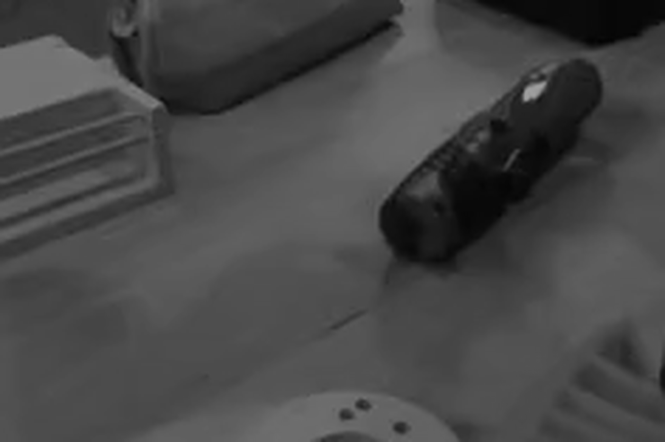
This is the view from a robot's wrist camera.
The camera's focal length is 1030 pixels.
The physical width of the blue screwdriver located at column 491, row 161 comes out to 50 mm.
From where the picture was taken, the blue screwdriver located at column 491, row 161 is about 517 mm away.
